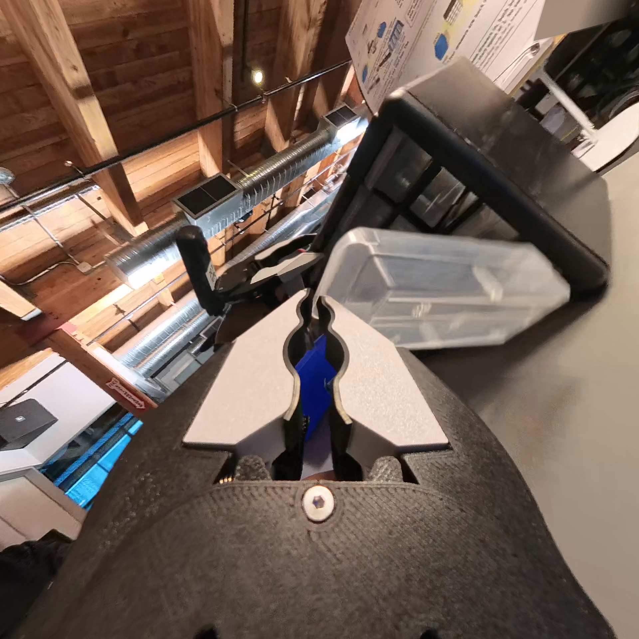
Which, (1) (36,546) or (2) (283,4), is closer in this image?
(1) (36,546)

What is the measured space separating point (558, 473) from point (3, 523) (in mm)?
3830

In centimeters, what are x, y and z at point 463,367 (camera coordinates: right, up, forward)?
(14.8, -5.0, 27.6)

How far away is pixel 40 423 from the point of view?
3.303m

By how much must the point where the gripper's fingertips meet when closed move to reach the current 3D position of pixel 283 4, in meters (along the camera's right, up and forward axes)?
(-0.380, 3.341, 2.706)

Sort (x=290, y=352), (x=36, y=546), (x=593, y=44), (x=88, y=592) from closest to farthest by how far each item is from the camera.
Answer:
1. (x=88, y=592)
2. (x=290, y=352)
3. (x=36, y=546)
4. (x=593, y=44)

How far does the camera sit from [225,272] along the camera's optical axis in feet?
1.313

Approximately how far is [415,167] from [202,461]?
0.246 meters

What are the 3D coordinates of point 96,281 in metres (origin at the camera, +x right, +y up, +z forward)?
(-2.407, 0.408, 2.896)

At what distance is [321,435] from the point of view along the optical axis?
49.2 cm

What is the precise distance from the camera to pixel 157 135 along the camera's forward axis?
8.931ft

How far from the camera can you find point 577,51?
4.059 ft

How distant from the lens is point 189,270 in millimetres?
345

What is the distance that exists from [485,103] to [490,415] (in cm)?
26.3

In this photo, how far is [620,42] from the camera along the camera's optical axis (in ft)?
3.622

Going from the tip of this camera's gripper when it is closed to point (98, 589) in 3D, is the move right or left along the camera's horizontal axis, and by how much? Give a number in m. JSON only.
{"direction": "left", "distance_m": 0.032}

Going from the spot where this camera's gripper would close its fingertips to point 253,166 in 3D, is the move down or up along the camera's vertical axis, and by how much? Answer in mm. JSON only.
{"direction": "up", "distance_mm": 2404}

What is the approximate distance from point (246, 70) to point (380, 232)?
413.6 cm

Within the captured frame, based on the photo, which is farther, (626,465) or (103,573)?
(626,465)

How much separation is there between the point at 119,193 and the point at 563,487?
322.8 cm

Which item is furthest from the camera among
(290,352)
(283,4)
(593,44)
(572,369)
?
(283,4)

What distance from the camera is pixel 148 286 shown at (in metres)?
4.300

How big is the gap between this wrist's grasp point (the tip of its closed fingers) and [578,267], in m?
0.194

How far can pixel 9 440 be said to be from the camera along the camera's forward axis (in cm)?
299.9

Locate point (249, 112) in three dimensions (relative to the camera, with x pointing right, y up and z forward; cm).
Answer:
(-92.6, 274.2, 356.0)

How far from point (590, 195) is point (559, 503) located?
260 millimetres

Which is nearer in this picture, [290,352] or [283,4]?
[290,352]
